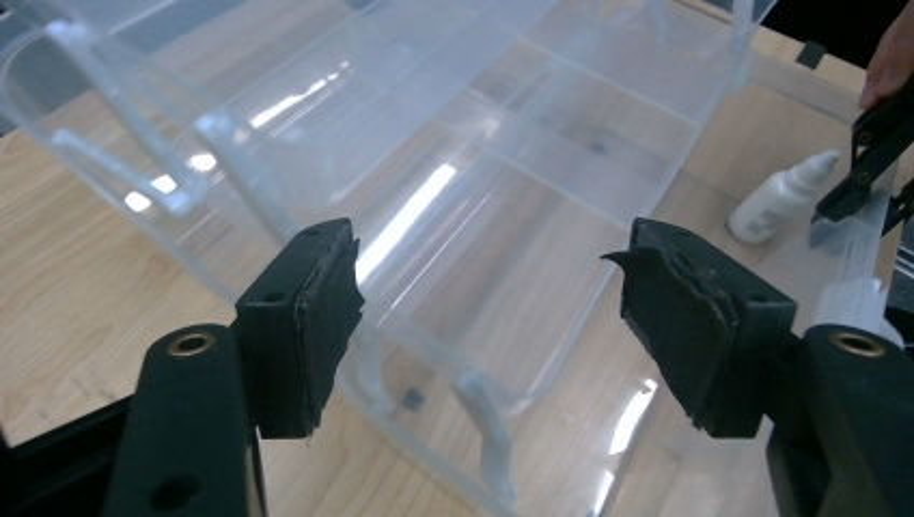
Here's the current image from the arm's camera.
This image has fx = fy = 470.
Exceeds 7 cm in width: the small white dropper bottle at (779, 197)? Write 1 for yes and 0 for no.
0
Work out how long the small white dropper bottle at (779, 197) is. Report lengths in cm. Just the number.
8.9
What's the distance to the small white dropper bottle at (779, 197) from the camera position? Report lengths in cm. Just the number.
31.2
